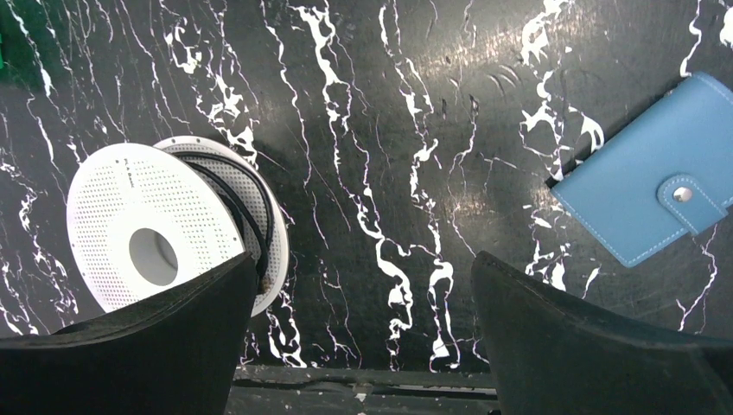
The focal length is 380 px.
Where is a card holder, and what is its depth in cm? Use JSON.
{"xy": [644, 186], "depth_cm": 23.4}
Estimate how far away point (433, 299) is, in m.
0.325
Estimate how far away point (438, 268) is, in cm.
31.6
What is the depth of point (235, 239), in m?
0.290
